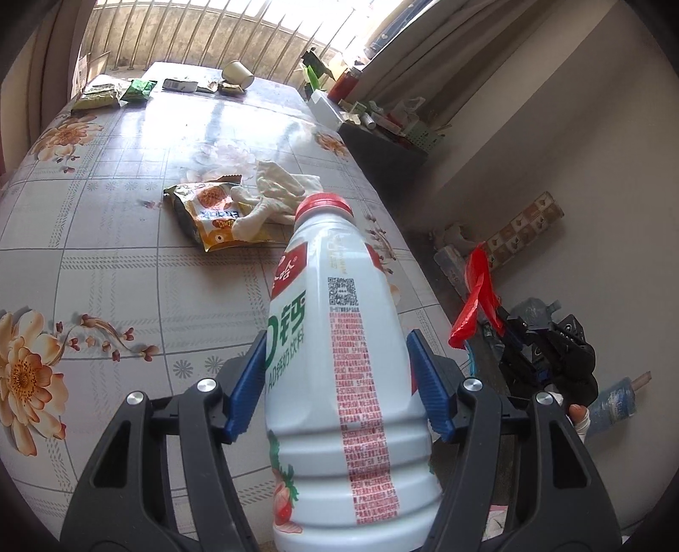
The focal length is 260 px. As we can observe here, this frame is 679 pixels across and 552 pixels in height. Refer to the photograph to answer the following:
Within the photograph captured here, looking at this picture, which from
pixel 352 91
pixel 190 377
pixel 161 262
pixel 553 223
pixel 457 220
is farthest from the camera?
pixel 457 220

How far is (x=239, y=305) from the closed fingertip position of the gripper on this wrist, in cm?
11.3

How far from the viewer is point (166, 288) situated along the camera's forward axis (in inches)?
6.86

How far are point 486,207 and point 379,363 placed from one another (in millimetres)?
1847

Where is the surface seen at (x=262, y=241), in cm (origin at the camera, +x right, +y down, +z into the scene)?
(-8.0, -2.9, 25.5)

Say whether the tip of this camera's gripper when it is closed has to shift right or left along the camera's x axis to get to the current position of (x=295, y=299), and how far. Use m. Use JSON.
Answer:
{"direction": "left", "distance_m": 0.018}

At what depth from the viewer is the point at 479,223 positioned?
1.65m

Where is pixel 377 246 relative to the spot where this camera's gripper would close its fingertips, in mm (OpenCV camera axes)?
(50, -69, 230)

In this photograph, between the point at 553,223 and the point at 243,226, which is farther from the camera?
the point at 553,223

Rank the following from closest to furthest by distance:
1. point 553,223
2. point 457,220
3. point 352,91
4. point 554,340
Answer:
point 554,340
point 352,91
point 553,223
point 457,220

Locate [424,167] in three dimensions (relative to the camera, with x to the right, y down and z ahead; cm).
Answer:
(46.4, -58.0, 134.6)

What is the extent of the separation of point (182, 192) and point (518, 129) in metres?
1.47

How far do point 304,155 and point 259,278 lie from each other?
268 millimetres

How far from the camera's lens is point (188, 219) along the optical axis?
0.666 ft

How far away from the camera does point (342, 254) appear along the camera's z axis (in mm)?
118

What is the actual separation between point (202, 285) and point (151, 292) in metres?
0.05

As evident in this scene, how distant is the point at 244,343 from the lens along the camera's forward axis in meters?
0.19

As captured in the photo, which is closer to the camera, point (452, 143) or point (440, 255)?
point (452, 143)

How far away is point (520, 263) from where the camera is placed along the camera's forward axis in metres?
1.40

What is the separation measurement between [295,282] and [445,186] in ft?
4.47

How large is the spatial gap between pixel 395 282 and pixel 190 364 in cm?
25.7

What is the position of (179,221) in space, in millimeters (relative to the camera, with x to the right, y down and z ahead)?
(-156, -47, 213)

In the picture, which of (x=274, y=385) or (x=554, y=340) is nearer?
(x=274, y=385)

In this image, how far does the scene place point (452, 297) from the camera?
136.1 cm

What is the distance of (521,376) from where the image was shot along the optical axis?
0.819 ft

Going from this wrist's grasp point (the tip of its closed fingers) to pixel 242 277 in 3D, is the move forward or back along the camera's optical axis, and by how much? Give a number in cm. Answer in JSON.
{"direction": "forward", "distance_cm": 9.1}

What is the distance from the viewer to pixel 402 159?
1135mm
